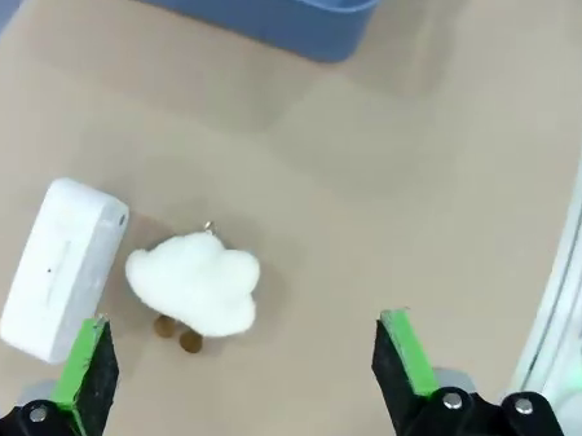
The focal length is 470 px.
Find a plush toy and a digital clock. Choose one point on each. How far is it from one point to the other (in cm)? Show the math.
Plush toy: pixel (197, 283), depth ≈ 33.3 cm
Digital clock: pixel (64, 267), depth ≈ 30.9 cm
Gap in the image plane ≈ 9.3 cm
Depth gap = 33.3 - 30.9 = 2.4 cm
Straight-line distance = √(gap in the image plane² + depth gap²) = √(9.3² + 2.4²) = 9.6 cm
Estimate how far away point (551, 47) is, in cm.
39.7
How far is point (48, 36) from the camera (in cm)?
42.7
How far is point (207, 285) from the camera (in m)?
0.333
